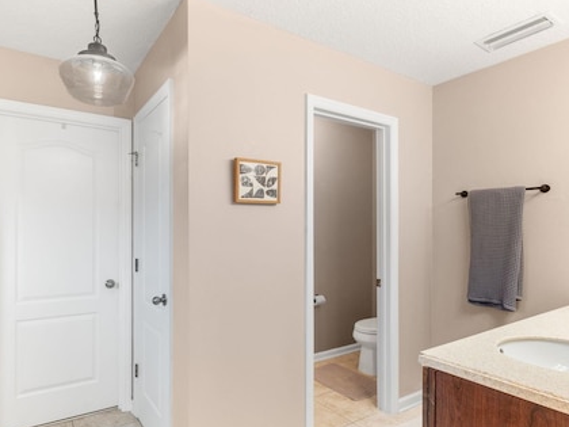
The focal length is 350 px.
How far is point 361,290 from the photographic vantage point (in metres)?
3.94

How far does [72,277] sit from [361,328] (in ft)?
7.78

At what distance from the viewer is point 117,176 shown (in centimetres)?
246

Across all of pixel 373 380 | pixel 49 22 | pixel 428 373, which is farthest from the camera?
pixel 373 380

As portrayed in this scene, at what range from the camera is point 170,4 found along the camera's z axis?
1770 millimetres

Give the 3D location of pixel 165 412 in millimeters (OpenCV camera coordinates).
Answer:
(-655, 1092, 1803)

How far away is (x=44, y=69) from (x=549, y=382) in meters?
2.93

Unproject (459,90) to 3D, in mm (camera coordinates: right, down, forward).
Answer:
(1267, -900, 2832)

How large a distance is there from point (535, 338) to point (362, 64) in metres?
1.87

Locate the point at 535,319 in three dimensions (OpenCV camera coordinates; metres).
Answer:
(1.13, 0.49, 1.74)

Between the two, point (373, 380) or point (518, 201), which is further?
point (373, 380)

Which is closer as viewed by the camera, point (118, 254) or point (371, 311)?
point (118, 254)

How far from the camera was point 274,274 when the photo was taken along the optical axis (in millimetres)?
1929

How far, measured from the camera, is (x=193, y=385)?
1592mm

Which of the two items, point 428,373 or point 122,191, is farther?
point 122,191

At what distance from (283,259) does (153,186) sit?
2.96 feet

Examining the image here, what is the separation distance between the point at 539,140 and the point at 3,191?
3415 mm

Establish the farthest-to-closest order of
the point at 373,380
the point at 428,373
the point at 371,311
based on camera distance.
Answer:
the point at 371,311, the point at 373,380, the point at 428,373

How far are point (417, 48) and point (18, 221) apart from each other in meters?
2.78

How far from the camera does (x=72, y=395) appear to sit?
7.28 feet

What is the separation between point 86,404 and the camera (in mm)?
2260

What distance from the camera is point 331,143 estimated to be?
376 centimetres

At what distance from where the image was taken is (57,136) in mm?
2244
